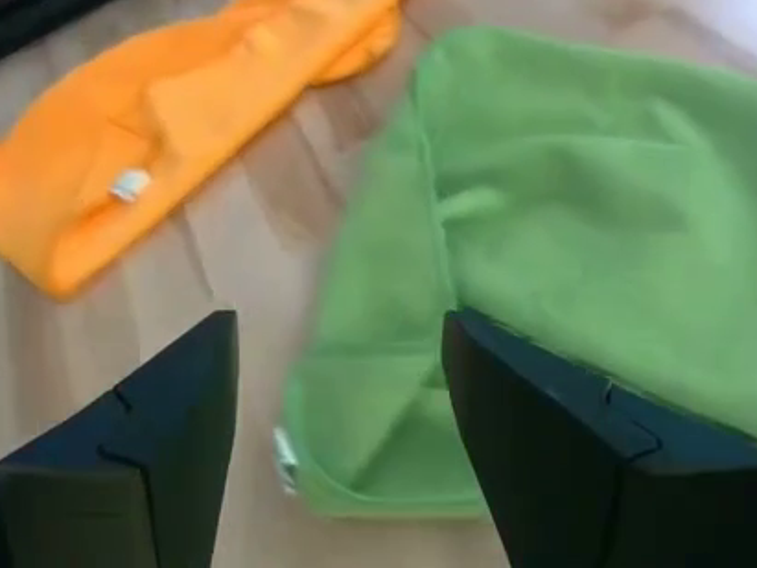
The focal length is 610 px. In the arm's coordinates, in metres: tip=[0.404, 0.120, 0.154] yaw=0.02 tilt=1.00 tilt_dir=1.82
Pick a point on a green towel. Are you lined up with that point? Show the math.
Green towel: at (630, 200)
Spot straight below the gripper: (459, 502)
Gap right in the image ≈ 0.097 m
Gap up in the image ≈ 0.127 m
Image right, in the arm's axes = (cos(yaw), sin(yaw)) = (cos(0.02), sin(0.02)) = (1.000, 0.020)
Image up, in the arm's axes = (-sin(yaw), cos(yaw)) = (-0.020, 1.000)
Move = gap right × image right + gap up × image up = 0.097 × (1.000, 0.020) + 0.127 × (-0.020, 1.000) = (0.094, 0.129) m
Goal = tip + move = (0.404, 0.120) + (0.094, 0.129) = (0.498, 0.249) m
Length of the move = √(0.094² + 0.129²) = 0.160 m
Lined up (within 0.02 m)? 0.160 ≥ 0.02, so no
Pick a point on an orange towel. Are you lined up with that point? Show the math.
Orange towel: at (161, 107)
Spot straight below the gripper: (459, 502)
Gap right in the image ≈ -0.160 m
Gap up in the image ≈ 0.251 m
Image right, in the arm's axes = (cos(yaw), sin(yaw)) = (cos(0.02), sin(0.02)) = (1.000, 0.020)
Image up, in the arm's axes = (-sin(yaw), cos(yaw)) = (-0.020, 1.000)
Move = gap right × image right + gap up × image up = -0.160 × (1.000, 0.020) + 0.251 × (-0.020, 1.000) = (-0.165, 0.248) m
Goal = tip + move = (0.404, 0.120) + (-0.165, 0.248) = (0.239, 0.368) m
Length of the move = √((-0.165)² + 0.248²) = 0.298 m
Lined up (within 0.02 m)? 0.298 ≥ 0.02, so no
